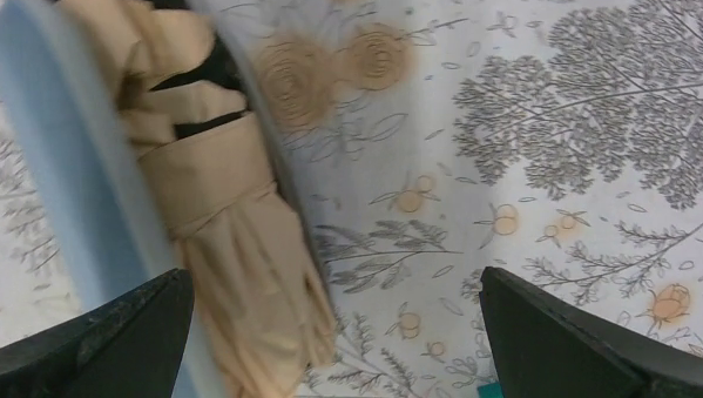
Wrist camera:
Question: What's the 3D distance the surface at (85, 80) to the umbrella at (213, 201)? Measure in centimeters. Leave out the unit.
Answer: 6.2

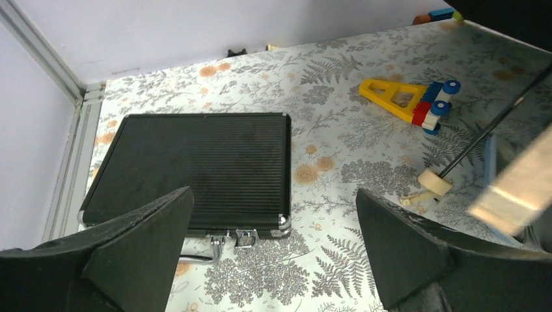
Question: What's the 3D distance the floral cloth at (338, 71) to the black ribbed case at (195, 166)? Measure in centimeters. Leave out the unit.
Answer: 39.2

